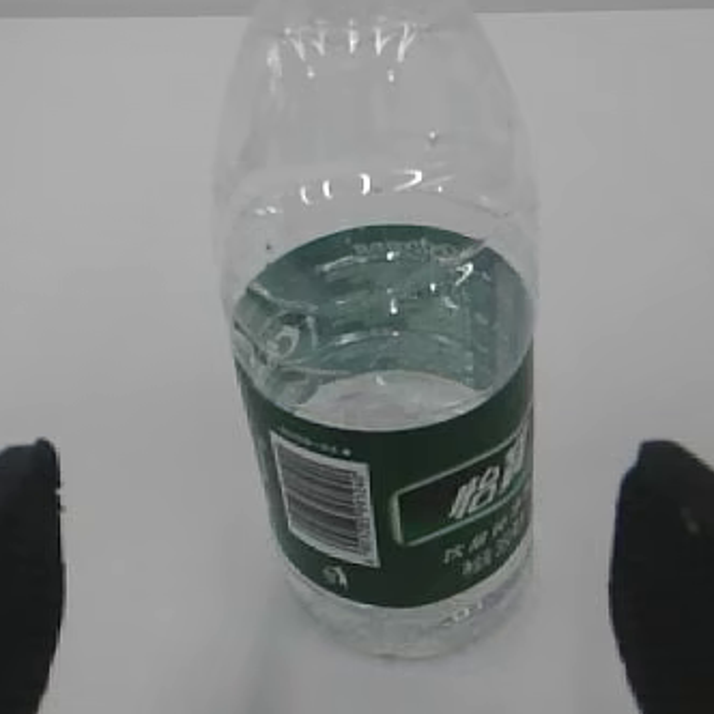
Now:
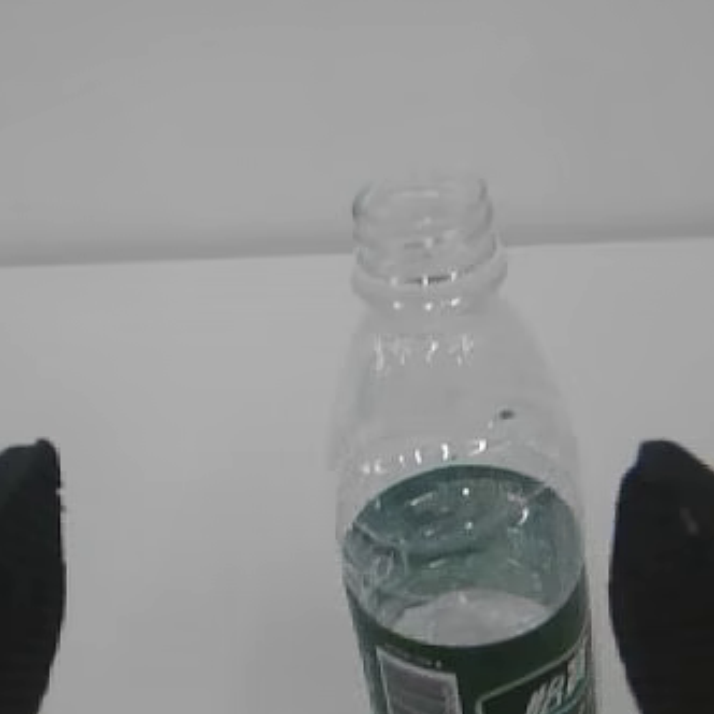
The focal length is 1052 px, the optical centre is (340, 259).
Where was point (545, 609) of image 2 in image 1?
[478, 393]
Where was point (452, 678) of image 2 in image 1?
[363, 468]
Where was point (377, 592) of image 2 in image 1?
[277, 370]
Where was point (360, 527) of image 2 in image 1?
[256, 292]
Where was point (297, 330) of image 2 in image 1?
[207, 89]
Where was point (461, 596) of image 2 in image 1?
[378, 378]
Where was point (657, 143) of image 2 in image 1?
out of view
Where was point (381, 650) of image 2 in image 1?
[276, 435]
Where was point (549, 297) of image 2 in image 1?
[495, 60]
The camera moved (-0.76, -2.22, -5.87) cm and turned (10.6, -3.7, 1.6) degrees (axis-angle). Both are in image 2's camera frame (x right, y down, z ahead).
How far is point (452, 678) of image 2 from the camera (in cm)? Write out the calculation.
In image 1: (363, 468)
Lens distortion: small
Without the rotation = (363, 468) rotated by (-10.6, 3.7, -1.6) degrees = (444, 680)
Parallax in x = 444 - 452 = -8 px, too small to triangulate
Estimated depth ≈ 24.2 cm
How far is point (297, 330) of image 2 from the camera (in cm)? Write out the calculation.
In image 1: (207, 89)
Lens distortion: small
Without the rotation = (207, 89) rotated by (-10.6, 3.7, -1.6) degrees = (275, 288)
Parallax in y = 288 - 330 = -42 px
Pixels from centre = 288 - 259 = 29 px
Depth = (focal length · move down - pixels from centre · move ahead) / parallax = (1052 · (-2.22) - 29 · (-5.87)) / (-42) = (-2335.44 - (-170.23)) / (-42) = -2165.21 / (-42) = 51.6 cm
